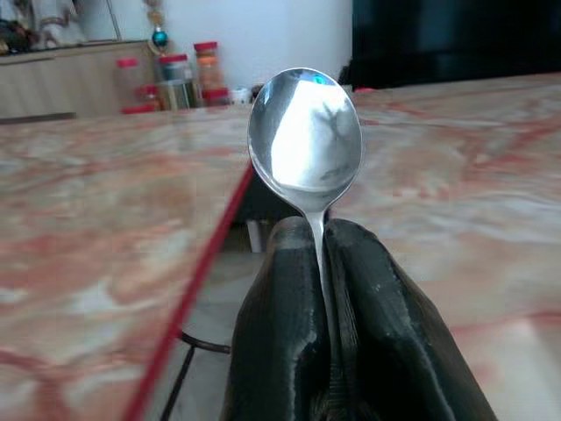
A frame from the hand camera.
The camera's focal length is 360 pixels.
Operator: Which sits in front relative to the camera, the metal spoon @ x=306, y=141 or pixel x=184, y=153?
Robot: the metal spoon @ x=306, y=141
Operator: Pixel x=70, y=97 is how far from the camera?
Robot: 104.6cm
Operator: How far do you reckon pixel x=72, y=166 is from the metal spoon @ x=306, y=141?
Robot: 54.8cm
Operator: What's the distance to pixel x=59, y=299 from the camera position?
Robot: 25.5cm
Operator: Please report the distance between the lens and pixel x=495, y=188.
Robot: 33.2cm
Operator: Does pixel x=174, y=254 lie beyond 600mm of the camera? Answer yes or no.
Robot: no
